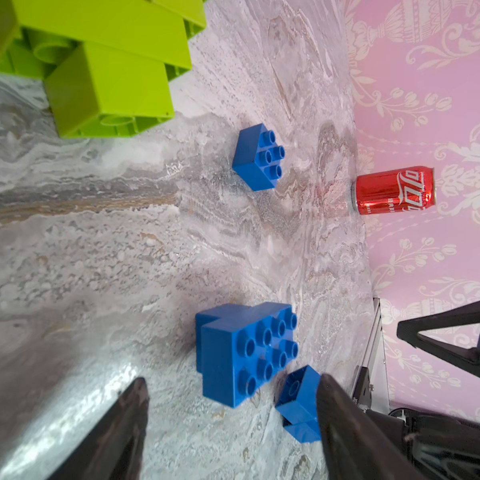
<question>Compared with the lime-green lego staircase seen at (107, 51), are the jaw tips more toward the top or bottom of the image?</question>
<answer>Bottom.</answer>
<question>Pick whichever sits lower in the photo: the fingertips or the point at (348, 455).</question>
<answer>The point at (348, 455).</answer>
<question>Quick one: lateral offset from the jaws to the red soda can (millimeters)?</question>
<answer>right: 253</answer>
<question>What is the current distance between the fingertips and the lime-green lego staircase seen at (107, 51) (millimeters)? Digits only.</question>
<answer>113</answer>
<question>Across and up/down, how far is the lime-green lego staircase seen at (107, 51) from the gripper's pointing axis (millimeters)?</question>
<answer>left: 40, up: 98</answer>
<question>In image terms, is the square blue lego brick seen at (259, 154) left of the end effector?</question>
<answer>Nope.</answer>
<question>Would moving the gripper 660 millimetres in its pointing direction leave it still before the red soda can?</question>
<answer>Nope.</answer>
